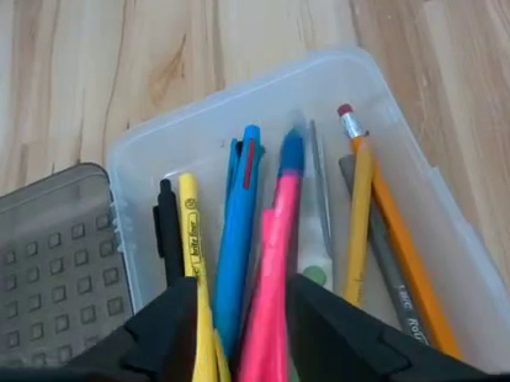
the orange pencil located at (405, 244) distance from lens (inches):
6.4
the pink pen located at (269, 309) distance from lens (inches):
6.5
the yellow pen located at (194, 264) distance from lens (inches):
7.2
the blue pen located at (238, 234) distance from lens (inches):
7.2
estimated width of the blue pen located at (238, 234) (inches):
0.6
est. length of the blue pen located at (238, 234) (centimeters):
11.0
